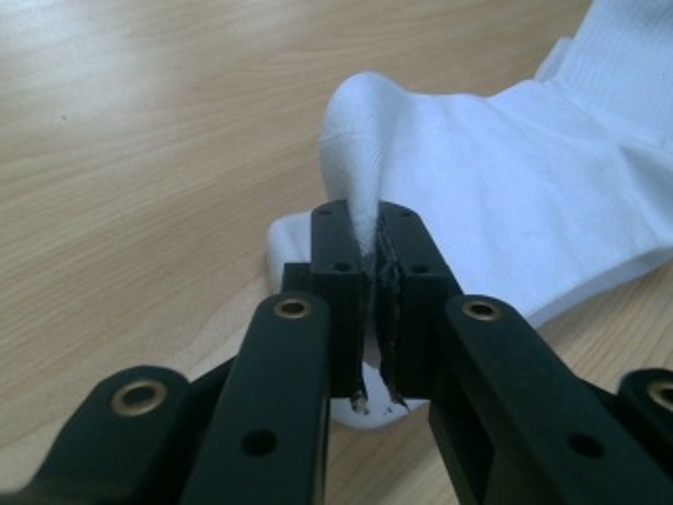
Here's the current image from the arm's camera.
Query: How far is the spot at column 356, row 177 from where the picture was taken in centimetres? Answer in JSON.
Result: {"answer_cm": 11.2}
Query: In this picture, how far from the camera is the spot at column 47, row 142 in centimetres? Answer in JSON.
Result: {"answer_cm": 19.1}
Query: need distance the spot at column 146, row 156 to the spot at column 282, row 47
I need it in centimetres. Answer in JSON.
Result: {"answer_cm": 10.6}
